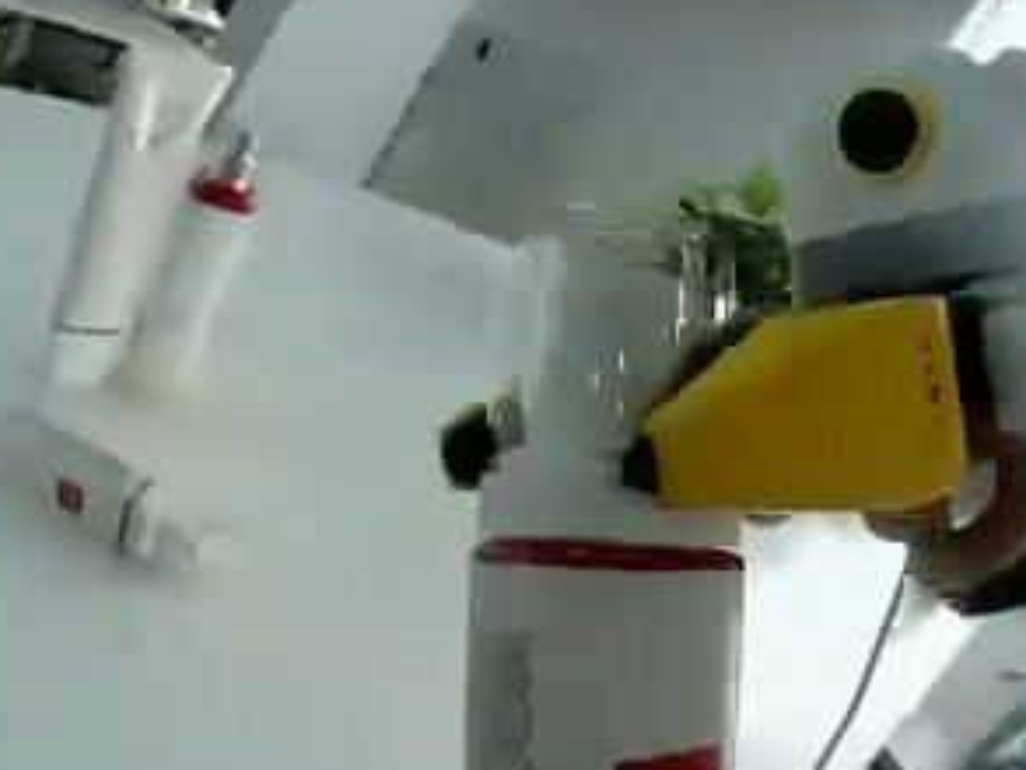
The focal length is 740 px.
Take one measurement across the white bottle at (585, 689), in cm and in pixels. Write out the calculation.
Physical size ≈ 3.2 cm
Edge pixels: (466, 685), (732, 696)
Size in the image = √((732 − 466)² + (696 − 685)²) = 266 px
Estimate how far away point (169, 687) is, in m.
0.238
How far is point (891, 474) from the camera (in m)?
0.084
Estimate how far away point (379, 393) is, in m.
0.561
